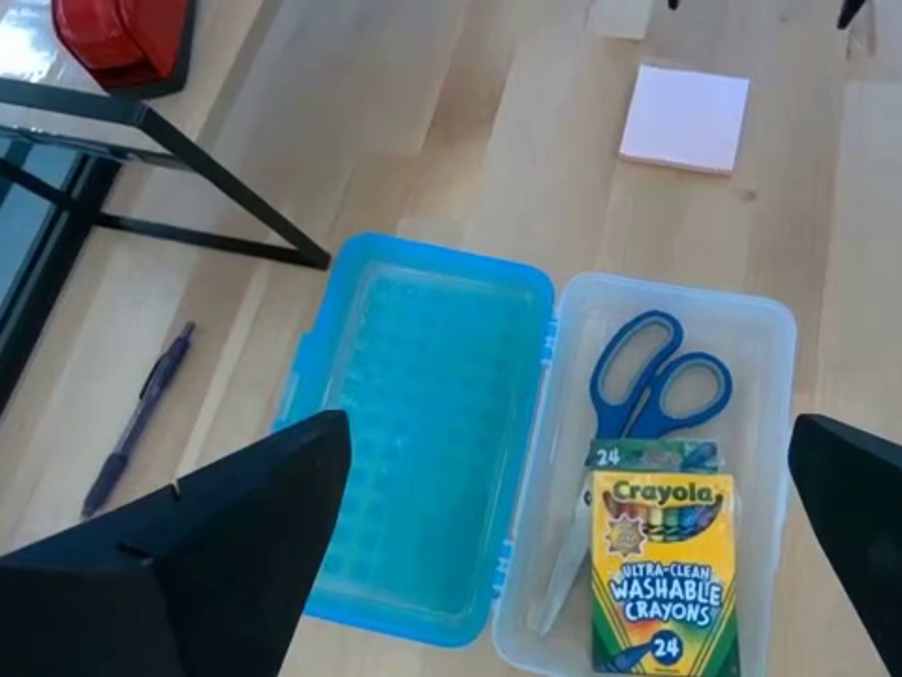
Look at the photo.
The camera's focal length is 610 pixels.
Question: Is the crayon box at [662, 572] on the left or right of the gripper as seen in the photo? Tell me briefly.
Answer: Horizontally, the crayon box at [662, 572] is offset from the gripper to the right.

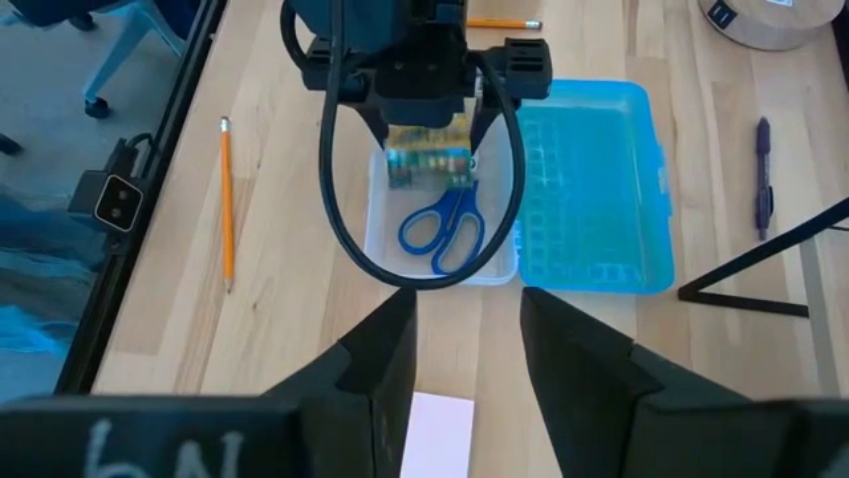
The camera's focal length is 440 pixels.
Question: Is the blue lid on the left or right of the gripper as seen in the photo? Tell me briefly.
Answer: Horizontally, the blue lid is offset from the gripper to the right.

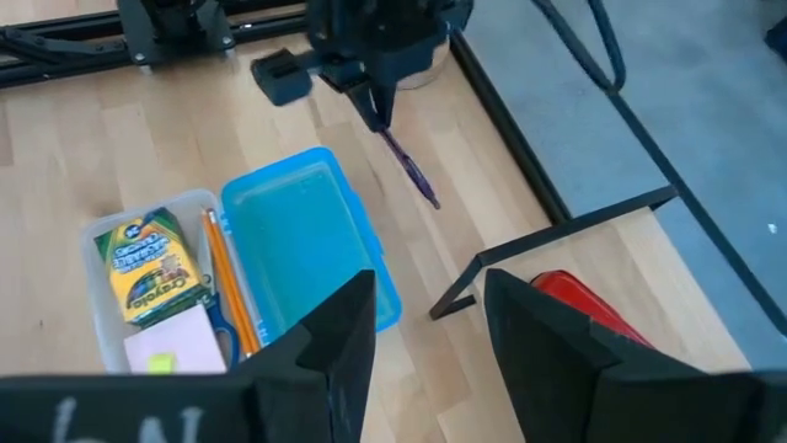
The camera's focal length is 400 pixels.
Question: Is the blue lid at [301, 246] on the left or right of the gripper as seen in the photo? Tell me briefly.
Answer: Horizontally, the blue lid at [301, 246] is offset from the gripper to the left.

